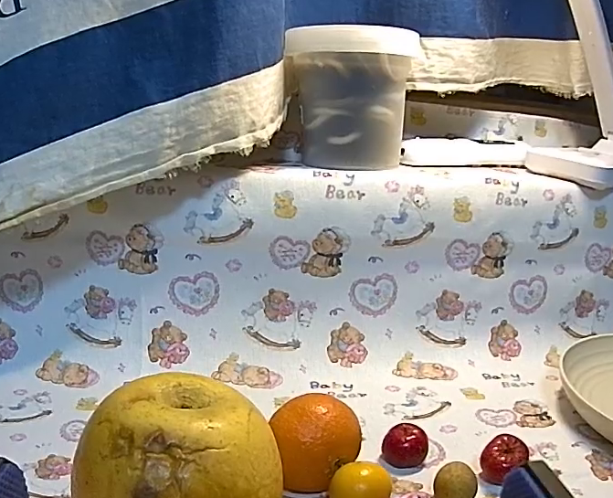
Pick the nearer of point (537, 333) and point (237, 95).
Closer: point (237, 95)

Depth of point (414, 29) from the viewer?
It's 44.3 cm away.

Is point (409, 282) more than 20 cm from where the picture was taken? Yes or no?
yes

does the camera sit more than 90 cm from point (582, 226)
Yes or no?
no

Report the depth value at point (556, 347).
About 43.7 cm from the camera.

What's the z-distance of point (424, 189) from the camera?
40.3 cm or so.

